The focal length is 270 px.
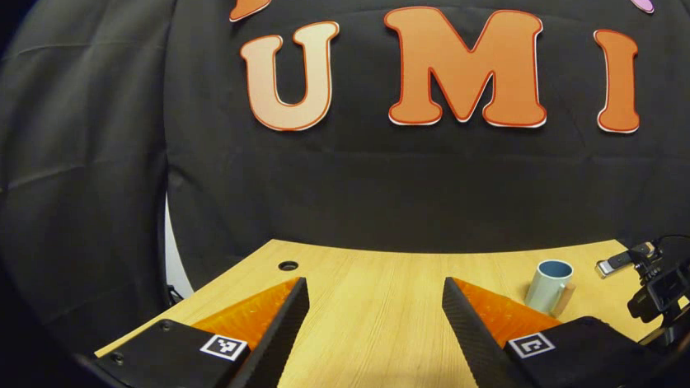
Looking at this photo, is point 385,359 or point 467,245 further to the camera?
point 467,245

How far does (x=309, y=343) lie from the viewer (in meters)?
0.371

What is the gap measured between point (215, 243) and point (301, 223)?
1.229ft

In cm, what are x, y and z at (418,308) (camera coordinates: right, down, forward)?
(13.1, 25.2, 44.8)

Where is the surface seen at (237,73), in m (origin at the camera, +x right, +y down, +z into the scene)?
(-0.327, -0.387, 0.655)

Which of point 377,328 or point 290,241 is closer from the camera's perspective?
point 377,328

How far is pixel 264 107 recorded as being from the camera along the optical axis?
0.658 metres

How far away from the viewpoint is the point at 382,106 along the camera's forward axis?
22.05 inches

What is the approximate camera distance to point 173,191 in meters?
0.788

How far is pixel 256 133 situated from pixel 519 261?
79.2cm

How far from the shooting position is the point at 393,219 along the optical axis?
0.648 m

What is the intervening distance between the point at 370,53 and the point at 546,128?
457 millimetres

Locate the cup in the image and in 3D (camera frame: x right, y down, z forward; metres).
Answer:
(549, 285), at (0.354, 0.203, 0.342)

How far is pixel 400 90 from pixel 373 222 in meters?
0.374

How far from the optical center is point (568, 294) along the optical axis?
0.300 meters

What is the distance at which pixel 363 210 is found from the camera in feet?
2.179

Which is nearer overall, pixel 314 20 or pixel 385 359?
pixel 385 359

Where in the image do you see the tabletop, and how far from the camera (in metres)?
(374,276), 0.582 metres

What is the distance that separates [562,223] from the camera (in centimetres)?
51.2
